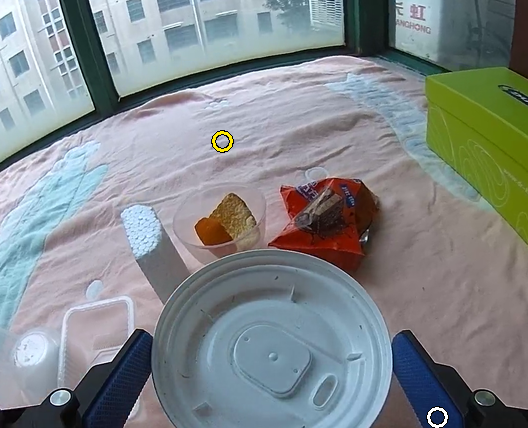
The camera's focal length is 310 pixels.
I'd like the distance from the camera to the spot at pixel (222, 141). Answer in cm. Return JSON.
{"answer_cm": 38.3}
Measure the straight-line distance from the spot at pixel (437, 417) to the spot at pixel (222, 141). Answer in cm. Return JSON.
{"answer_cm": 36.7}
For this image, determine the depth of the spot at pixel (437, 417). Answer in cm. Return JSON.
{"answer_cm": 6.3}
